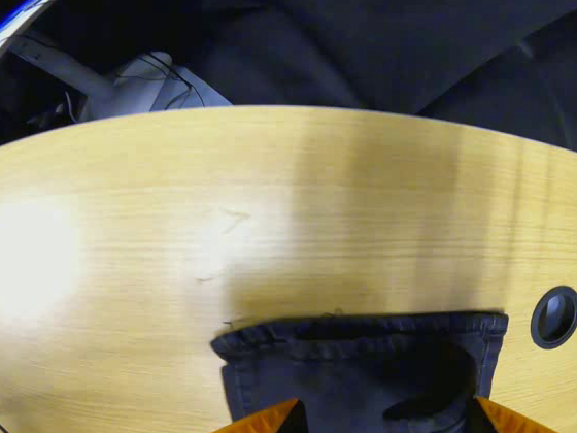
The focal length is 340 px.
**What's the distance to the surface at (x=507, y=191) from the camera position in millimeters? Tell me briefly.**
Looking through the camera, the surface at (x=507, y=191) is about 178mm away.

**What's the distance to the surface at (x=168, y=96) from the camera position in millimeters? Tell me briefly.**
Looking through the camera, the surface at (x=168, y=96) is about 967mm away.

**What's the distance to the surface at (x=203, y=67) from the camera position in millimeters? Tell me briefly.**
Looking through the camera, the surface at (x=203, y=67) is about 933mm away.

**What's the distance to the surface at (x=298, y=243) from the camera position in millimeters? Tell me briefly.**
Looking through the camera, the surface at (x=298, y=243) is about 180mm away.

**What's the distance to the surface at (x=151, y=423) from the camera position in millimeters? Tell me briefly.**
Looking through the camera, the surface at (x=151, y=423) is about 182mm away.

**What's the distance to the surface at (x=182, y=179) from the camera position in millimeters? Tell me briefly.**
Looking through the camera, the surface at (x=182, y=179) is about 182mm away.

**depth from camera for the surface at (x=232, y=374)
Measure in millimeters. Tell me briefly.**
The depth of the surface at (x=232, y=374) is 178mm.

**Any idea how far the surface at (x=168, y=96) is from the surface at (x=182, y=179) in millimeters? Tell me briefly.**
distance from the surface at (x=168, y=96) to the surface at (x=182, y=179) is roughly 959mm

